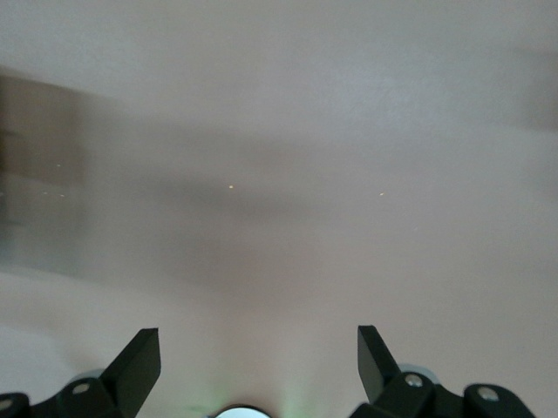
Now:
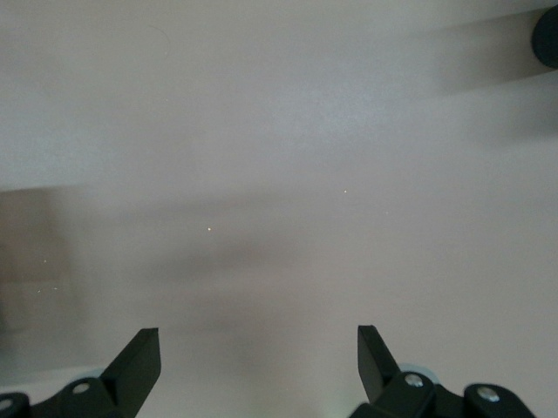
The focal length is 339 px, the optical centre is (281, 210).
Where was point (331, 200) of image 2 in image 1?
[364, 198]
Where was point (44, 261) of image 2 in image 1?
[58, 165]
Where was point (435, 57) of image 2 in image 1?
[532, 82]
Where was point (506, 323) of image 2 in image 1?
[489, 370]
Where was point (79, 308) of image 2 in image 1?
[81, 222]
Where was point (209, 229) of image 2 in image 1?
[231, 187]
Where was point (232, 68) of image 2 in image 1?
[309, 24]
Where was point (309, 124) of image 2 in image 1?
[370, 112]
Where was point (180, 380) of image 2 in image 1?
[158, 319]
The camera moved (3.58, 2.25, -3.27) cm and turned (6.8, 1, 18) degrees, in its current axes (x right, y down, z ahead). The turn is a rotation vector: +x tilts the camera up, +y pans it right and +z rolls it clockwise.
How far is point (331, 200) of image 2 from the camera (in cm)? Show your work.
Match in image 1: (364, 198)
Lens distortion: small
With the camera's turn undone = (364, 198) rotated by (-6.8, -1, -18) degrees = (356, 214)
Disparity in x = 356 - 331 = 25 px
Pixels from centre = 356 - 281 = 75 px
Depth = (focal length * move right - pixels from centre * move ahead) / disparity = (339 * 3.58 - 75 * (-3.27)) / 25 = (1213.62 - (-245.25)) / 25 = 1458.87 / 25 = 58.4 cm
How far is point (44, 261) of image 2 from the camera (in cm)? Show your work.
Match in image 1: (58, 165)
Lens distortion: small
With the camera's turn undone = (58, 165) rotated by (-6.8, -1, -18) degrees = (52, 277)
Disparity in y = 277 - 261 = 16 px
Pixels from centre = 277 - 210 = 67 px
Depth = (focal length * move down - pixels from centre * move ahead) / disparity = (339 * 2.25 - 67 * (-3.27)) / 16 = (762.75 - (-219.09)) / 16 = 981.84 / 16 = 61.4 cm
